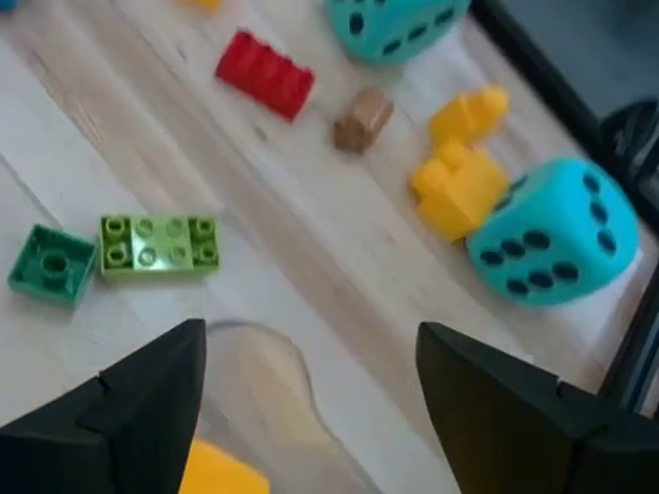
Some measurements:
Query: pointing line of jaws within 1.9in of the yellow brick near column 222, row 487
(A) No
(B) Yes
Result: A
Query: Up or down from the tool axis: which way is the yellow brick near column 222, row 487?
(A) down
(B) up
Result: A
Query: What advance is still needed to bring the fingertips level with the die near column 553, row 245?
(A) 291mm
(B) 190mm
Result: B
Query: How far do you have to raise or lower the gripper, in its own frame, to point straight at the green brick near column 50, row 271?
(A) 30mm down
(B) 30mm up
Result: A
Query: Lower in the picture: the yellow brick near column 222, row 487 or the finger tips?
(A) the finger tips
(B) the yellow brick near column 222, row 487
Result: B
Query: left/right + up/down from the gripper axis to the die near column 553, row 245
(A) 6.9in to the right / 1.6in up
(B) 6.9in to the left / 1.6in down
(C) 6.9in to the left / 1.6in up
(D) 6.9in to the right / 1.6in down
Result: D
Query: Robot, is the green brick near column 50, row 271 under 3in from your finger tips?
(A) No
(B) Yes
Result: A
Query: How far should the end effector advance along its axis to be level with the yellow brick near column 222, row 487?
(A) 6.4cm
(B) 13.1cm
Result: A
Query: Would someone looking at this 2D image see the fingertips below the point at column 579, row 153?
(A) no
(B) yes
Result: B
